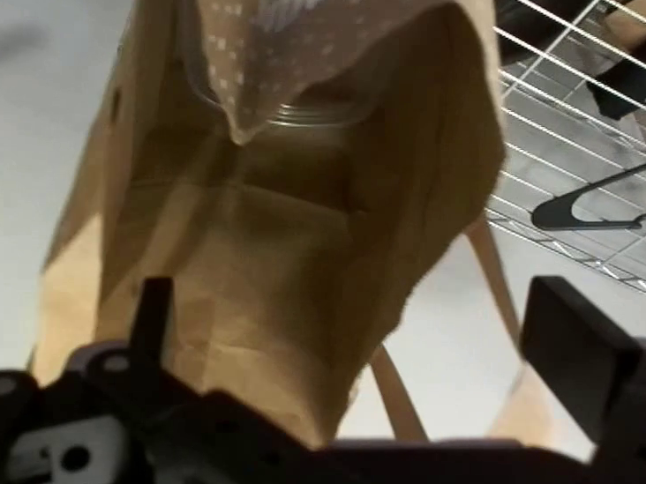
what is distance of the spot at pixel column 601, row 388 to the camera
In cm, please.
=> 13.7 cm, roughly.
distance from the spot at pixel column 534, row 324 to the spot at pixel column 601, row 388? In cm, please.
=> 2.9 cm or so.
does the spot at pixel column 492, row 462 exceed 17 cm in distance from the camera
Return a boolean.
=> False
From where this photo was taken, how far away is the spot at pixel column 465, row 481? In cm, please.
=> 9.2 cm or so.
Depth check: which is nearer the camera, the spot at pixel column 327, row 151 or the spot at pixel column 534, row 324?
=> The spot at pixel column 534, row 324.
